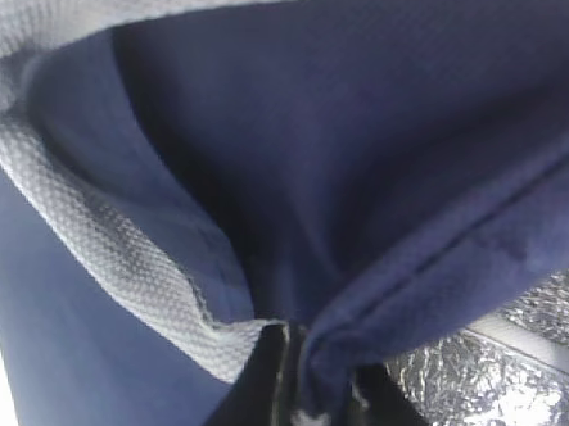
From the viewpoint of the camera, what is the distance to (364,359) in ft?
0.332

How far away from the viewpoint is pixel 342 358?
0.329 ft

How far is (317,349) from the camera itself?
10.1cm

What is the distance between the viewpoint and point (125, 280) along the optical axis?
15.4cm

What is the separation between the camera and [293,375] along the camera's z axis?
97mm

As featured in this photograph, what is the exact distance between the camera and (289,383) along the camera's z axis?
0.311 ft
